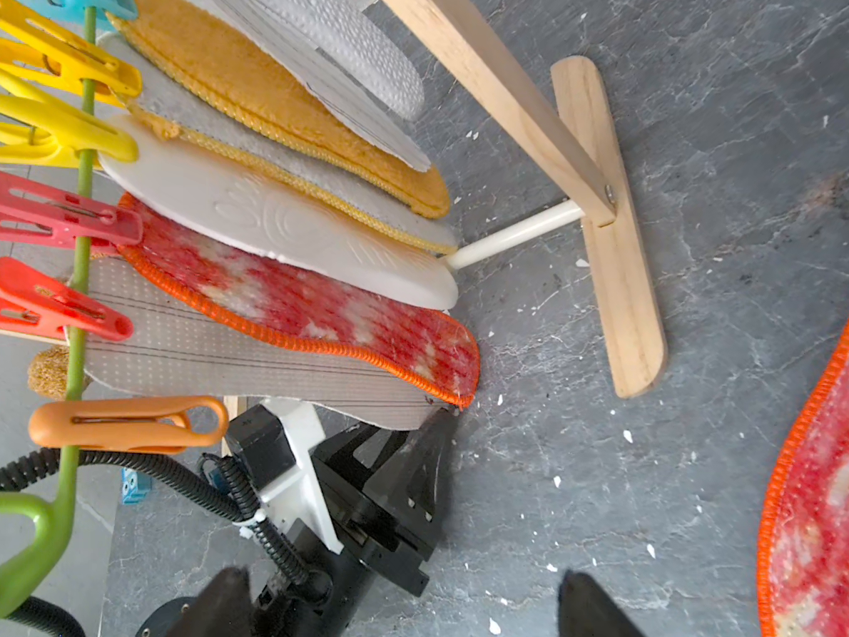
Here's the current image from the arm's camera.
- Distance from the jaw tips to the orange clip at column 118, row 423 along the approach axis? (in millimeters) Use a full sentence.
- The axial distance from the jaws to the orange clip at column 118, row 423 is 65 millimeters.
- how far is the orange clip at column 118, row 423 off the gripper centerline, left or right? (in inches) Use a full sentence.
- The off-center distance of the orange clip at column 118, row 423 from the gripper centerline is 3.8 inches to the left.
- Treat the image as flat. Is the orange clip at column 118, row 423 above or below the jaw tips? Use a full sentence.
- In the image, the orange clip at column 118, row 423 is above the jaw tips.
